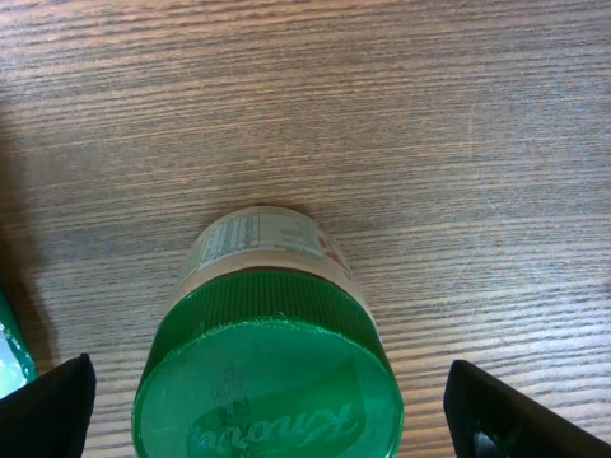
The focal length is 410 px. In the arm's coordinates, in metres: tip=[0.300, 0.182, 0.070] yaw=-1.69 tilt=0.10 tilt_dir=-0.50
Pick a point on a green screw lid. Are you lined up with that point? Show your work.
Green screw lid: pixel (264, 370)
Going straight down, the gripper lands at: (268, 379)
Offset right in the image ~ -0.002 m
Offset up in the image ~ 0.005 m
Image right, in the arm's axes = (cos(yaw), sin(yaw)) = (cos(-1.69), sin(-1.69)) = (-0.119, -0.993)
Image up, in the arm's axes = (-sin(yaw), cos(yaw)) = (0.993, -0.119)
Move = offset right * image right + offset up * image up = -0.002 * (-0.119, -0.993) + 0.005 * (0.993, -0.119) = (0.005, 0.001) m
Target = tip + move = (0.300, 0.182) + (0.005, 0.001) = (0.305, 0.183) m
Distance to move = sqrt(0.005**2 + 0.001**2) = 0.005 m
Lined up (within 0.02 m)? 0.005 < 0.02, so yes
